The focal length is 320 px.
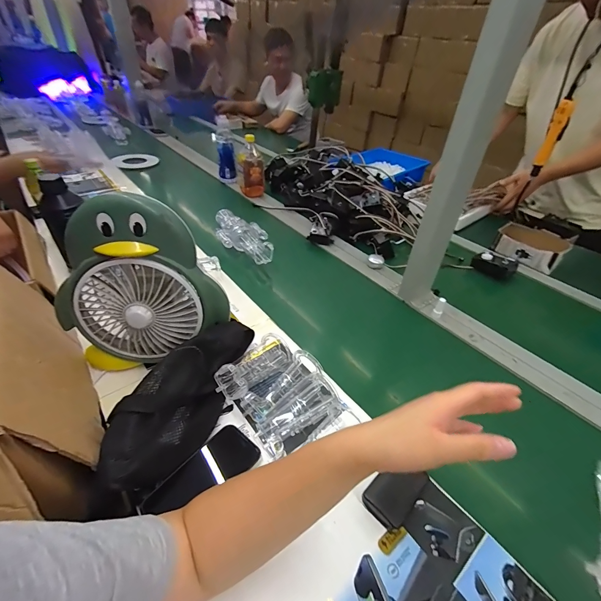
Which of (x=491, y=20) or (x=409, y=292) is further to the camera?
(x=409, y=292)

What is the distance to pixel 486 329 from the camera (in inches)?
28.63

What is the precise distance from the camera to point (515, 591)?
0.362 m

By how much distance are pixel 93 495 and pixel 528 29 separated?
856 mm

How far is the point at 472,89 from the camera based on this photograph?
0.495 metres

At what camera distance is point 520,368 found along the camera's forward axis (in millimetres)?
632

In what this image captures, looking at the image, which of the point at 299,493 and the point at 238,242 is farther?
the point at 238,242

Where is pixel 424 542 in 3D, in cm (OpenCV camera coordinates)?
(15.3, 29.9, 39.3)

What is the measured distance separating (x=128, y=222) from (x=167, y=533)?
36.7cm

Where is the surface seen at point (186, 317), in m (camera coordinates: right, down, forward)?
(-0.184, 0.028, 0.513)

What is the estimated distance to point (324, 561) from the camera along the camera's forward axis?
371mm

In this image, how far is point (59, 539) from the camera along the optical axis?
0.779ft

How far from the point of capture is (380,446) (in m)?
0.265

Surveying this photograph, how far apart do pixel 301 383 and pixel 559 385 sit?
487mm

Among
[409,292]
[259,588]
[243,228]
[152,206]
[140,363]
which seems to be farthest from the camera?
[243,228]

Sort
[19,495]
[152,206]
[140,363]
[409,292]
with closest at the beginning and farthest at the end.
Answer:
[19,495] < [152,206] < [140,363] < [409,292]

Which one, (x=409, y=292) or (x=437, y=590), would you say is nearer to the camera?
(x=437, y=590)

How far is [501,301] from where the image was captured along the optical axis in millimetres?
914

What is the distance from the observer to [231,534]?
0.311m

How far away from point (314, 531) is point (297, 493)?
14.3 cm

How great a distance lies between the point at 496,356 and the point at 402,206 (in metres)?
0.556

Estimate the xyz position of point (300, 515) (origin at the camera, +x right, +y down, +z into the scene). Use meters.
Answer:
(0.000, 0.199, 0.294)

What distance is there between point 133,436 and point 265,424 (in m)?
0.173
